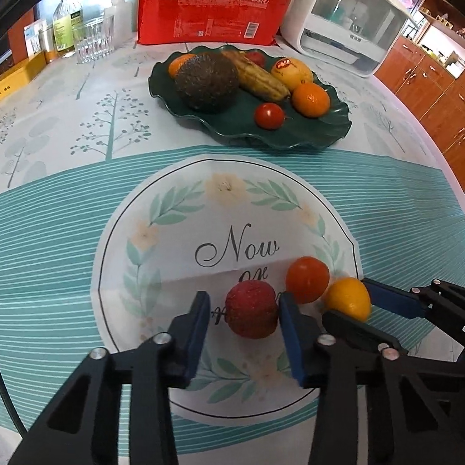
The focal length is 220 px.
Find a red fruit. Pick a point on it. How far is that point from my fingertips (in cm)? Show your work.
Where the fingertips would meet: pixel (240, 299), depth ≈ 13.1 cm
Red fruit: pixel (251, 314), depth ≈ 10.8 cm
Forward = object depth - fingertip depth = 10.8 - 13.1 = -2.3 cm
Right of the fingertips ≈ 0.6 cm
Down from the fingertips ≈ 0.2 cm
Straight-line distance = √(forward² + right² + down²) = √((-2.3)² + 0.6² + 0.2²) = 2.4 cm
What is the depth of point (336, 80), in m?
0.323
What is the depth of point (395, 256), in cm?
18.2
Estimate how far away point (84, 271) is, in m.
0.120
